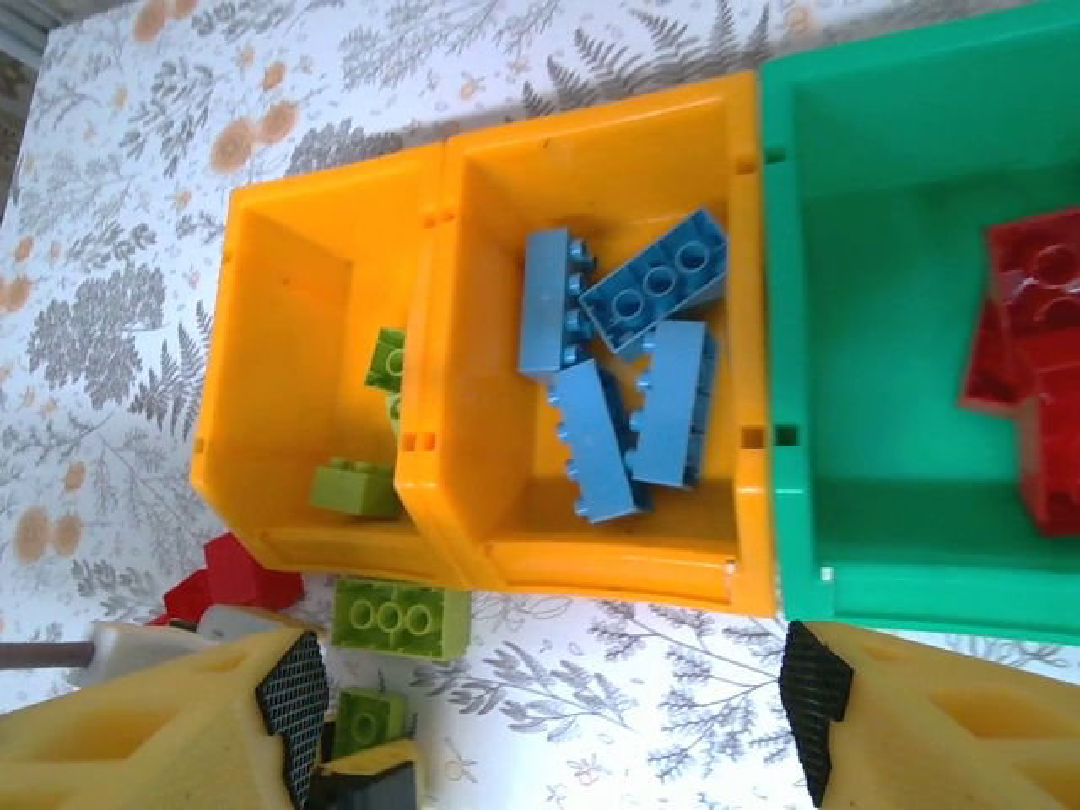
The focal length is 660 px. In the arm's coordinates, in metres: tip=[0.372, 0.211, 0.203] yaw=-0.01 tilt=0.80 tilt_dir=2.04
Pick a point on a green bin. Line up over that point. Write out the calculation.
Green bin: pixel (863, 372)
Where the gripper would land: (736, 605)
Gap right in the image ≈ 0.050 m
Gap up in the image ≈ 0.085 m
Image right, in the arm's axes = (cos(yaw), sin(yaw)) = (cos(-0.01), sin(-0.01)) = (1.000, -0.010)
Image up, in the arm's axes = (-sin(yaw), cos(yaw)) = (0.010, 1.000)
Move = gap right × image right + gap up × image up = 0.050 × (1.000, -0.010) + 0.085 × (0.010, 1.000) = (0.051, 0.085) m
Target = tip + move = (0.372, 0.211) + (0.051, 0.085) = (0.423, 0.296) m
Length of the move = √(0.051² + 0.085²) = 0.099 m
Lined up before the move (within 0.02 m)? 0.099 ≥ 0.02, so no
